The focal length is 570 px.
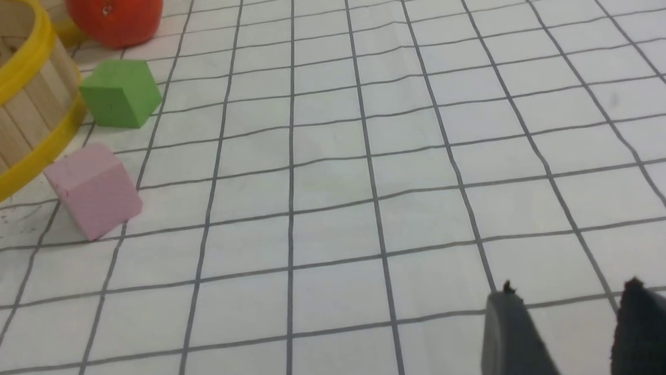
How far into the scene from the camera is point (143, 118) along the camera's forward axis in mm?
398

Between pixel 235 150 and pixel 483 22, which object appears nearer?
pixel 235 150

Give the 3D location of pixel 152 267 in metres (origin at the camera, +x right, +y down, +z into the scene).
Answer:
(-0.094, 0.042, 0.299)

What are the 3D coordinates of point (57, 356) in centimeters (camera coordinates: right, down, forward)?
(-12.9, 7.9, 26.7)

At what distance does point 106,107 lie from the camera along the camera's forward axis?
39.2cm

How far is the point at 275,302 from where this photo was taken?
270 mm

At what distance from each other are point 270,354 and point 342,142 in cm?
14.8

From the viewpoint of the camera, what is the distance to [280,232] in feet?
0.998

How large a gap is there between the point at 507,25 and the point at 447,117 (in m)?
0.120

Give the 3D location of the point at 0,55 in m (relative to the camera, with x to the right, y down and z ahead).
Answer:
(-0.270, -0.107, 0.470)

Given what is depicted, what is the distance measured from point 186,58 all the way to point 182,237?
20.3 centimetres

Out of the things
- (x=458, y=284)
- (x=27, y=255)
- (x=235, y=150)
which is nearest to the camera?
(x=458, y=284)

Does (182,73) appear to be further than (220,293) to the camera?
Yes

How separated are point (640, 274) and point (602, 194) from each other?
0.052 meters

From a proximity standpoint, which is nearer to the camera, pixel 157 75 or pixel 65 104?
pixel 65 104

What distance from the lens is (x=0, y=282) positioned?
308 millimetres

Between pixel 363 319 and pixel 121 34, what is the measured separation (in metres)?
0.337

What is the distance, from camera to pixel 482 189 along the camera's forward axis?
305 millimetres

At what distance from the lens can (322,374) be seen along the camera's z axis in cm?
23.9

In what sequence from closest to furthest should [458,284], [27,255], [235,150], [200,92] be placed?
[458,284]
[27,255]
[235,150]
[200,92]

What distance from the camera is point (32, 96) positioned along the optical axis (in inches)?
14.34

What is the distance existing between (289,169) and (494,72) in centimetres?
15.6

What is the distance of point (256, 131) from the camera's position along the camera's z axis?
375 mm
